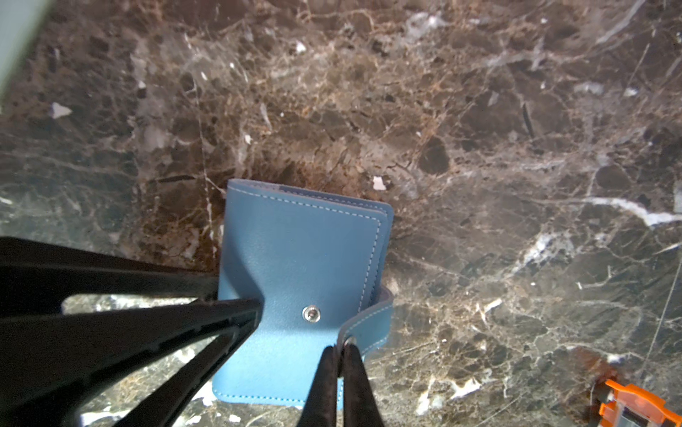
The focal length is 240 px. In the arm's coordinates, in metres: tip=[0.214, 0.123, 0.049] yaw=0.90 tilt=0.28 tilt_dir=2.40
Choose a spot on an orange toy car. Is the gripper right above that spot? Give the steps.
Orange toy car: at (619, 405)
Where the gripper would land: (334, 323)
Error right in the picture ~ 0.174 m
Error up in the picture ~ -0.062 m
Picture right, in the arm's axes = (cos(yaw), sin(yaw)) = (cos(0.90), sin(0.90)) = (0.622, 0.783)
Picture up, in the arm's axes = (-sin(yaw), cos(yaw)) = (-0.783, 0.622)
Move = error right * picture right + error up * picture up = 0.174 * (0.622, 0.783) + (-0.062) * (-0.783, 0.622) = (0.157, 0.098) m
Target = tip + move = (0.214, 0.123) + (0.157, 0.098) = (0.371, 0.221) m
Distance to move = sqrt(0.157**2 + 0.098**2) = 0.185 m
Lined up (within 0.02 m)? 0.185 >= 0.02, so no
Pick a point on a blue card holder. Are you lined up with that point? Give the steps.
Blue card holder: at (306, 242)
Where the gripper would land: (334, 323)
Error right in the picture ~ -0.012 m
Error up in the picture ~ 0.039 m
Picture right, in the arm's axes = (cos(yaw), sin(yaw)) = (cos(0.90), sin(0.90)) = (0.622, 0.783)
Picture up, in the arm's axes = (-sin(yaw), cos(yaw)) = (-0.783, 0.622)
Move = error right * picture right + error up * picture up = -0.012 * (0.622, 0.783) + 0.039 * (-0.783, 0.622) = (-0.038, 0.015) m
Target = tip + move = (0.214, 0.123) + (-0.038, 0.015) = (0.176, 0.138) m
Distance to move = sqrt((-0.038)**2 + 0.015**2) = 0.041 m
Lined up (within 0.02 m)? 0.041 >= 0.02, so no
